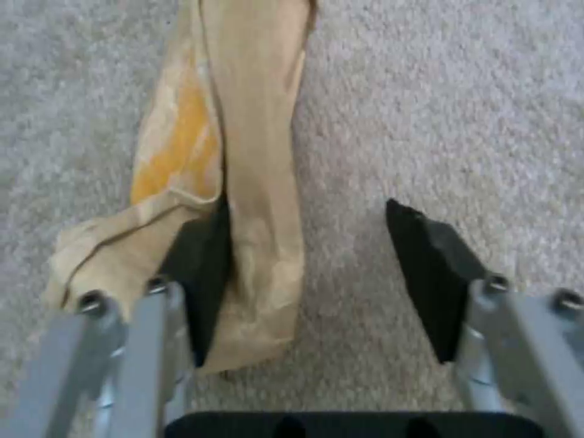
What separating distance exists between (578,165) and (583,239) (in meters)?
0.027

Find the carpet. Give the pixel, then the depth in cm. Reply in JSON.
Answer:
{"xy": [426, 110], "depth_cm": 14.0}

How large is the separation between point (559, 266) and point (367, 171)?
83 millimetres

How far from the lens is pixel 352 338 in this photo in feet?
0.382

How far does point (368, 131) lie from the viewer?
13.8cm

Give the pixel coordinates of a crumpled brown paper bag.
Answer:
(255, 183)

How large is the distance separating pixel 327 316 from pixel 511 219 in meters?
0.086

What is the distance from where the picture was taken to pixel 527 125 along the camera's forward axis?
0.450 ft

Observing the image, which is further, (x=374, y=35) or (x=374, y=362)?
(x=374, y=35)

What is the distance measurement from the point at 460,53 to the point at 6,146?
8.14 inches

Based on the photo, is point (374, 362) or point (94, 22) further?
point (94, 22)

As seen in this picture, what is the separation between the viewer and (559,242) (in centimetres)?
12.3

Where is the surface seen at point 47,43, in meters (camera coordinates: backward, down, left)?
(-0.135, -0.061, 0.113)

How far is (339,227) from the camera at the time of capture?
0.416ft

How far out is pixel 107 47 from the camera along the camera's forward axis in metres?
0.139

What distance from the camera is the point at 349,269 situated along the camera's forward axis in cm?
12.3

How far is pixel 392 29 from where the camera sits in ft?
0.490

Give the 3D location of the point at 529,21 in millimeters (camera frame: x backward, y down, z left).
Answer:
(-151, -77, -122)

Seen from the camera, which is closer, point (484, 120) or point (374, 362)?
point (374, 362)
